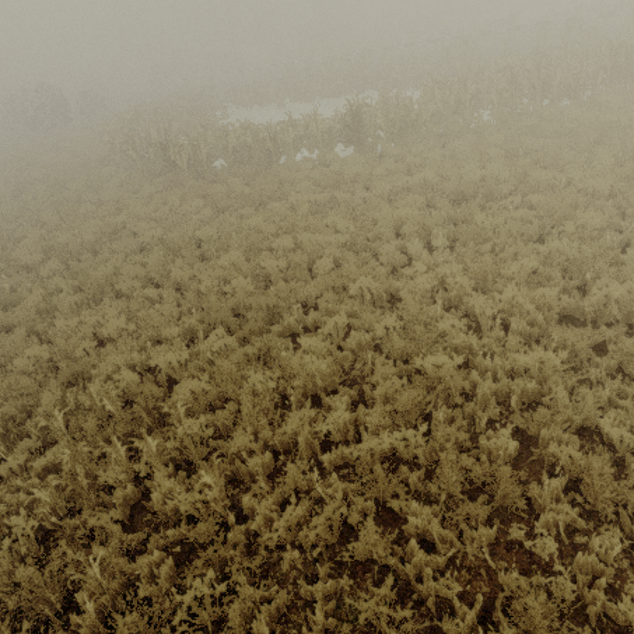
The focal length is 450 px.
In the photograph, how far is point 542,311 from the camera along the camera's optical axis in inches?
278

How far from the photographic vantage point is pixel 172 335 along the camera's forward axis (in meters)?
8.59

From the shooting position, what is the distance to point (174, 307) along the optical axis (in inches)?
375

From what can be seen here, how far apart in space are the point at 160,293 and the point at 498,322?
23.3 feet

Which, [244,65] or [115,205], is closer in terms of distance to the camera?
[115,205]

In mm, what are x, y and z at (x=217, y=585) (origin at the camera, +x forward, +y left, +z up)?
(4607, 947, -2537)

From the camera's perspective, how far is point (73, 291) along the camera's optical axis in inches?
428

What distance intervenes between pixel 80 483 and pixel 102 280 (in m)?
5.84

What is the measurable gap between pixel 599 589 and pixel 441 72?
25.7 m

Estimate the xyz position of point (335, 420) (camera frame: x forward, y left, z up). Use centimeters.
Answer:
(595, -24, -130)

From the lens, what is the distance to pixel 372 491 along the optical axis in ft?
17.5

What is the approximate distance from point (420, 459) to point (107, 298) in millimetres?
7800

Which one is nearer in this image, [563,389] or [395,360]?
[563,389]

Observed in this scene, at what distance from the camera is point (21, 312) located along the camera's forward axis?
9.93 meters

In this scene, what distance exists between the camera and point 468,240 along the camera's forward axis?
29.0 feet

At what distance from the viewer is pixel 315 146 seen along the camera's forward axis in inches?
673

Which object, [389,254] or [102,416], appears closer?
[102,416]

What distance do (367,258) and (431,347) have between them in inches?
139

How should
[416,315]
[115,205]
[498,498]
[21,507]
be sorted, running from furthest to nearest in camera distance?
[115,205]
[416,315]
[21,507]
[498,498]

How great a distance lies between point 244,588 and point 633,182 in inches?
432

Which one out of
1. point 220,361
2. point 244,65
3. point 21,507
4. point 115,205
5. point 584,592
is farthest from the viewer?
point 244,65

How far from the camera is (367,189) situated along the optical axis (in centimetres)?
1333

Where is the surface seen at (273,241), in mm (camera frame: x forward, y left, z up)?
(11191, 1091, 1954)
